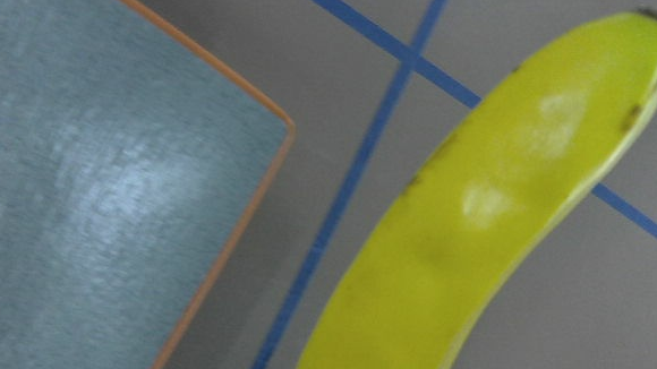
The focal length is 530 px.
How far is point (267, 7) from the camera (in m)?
0.30
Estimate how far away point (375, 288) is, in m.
0.12
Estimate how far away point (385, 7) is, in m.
0.33
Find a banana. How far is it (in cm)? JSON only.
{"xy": [551, 130], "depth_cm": 11.9}
